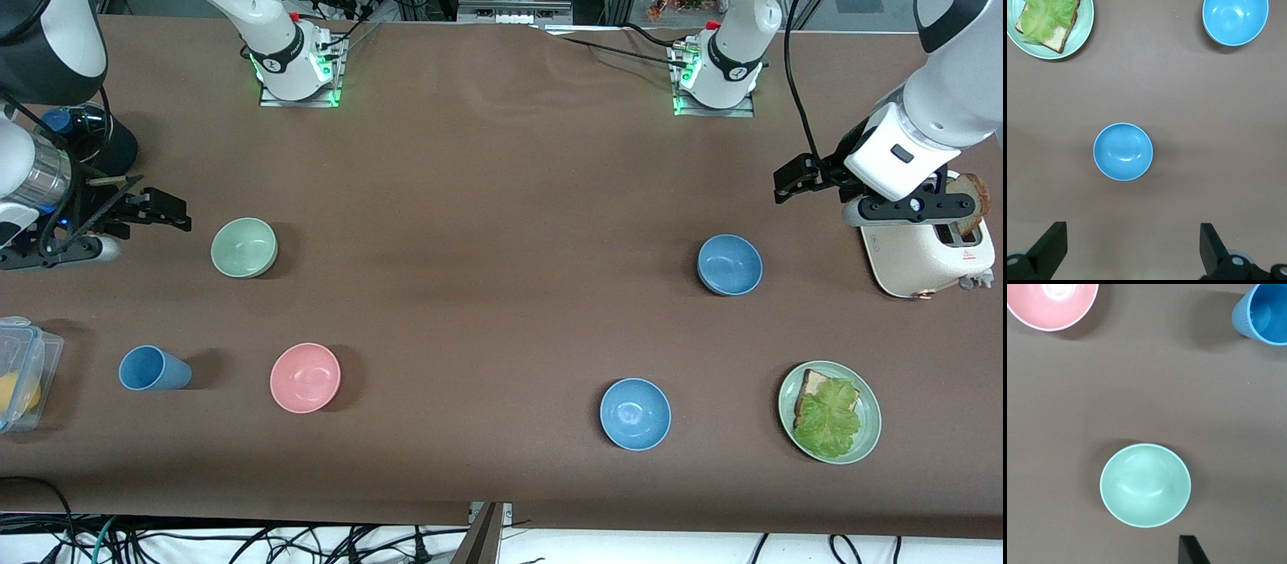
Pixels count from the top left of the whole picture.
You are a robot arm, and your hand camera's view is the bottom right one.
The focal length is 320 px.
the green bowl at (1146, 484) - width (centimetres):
13.9
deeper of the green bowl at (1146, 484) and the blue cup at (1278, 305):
green bowl
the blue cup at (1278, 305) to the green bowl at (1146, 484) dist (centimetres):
32.4
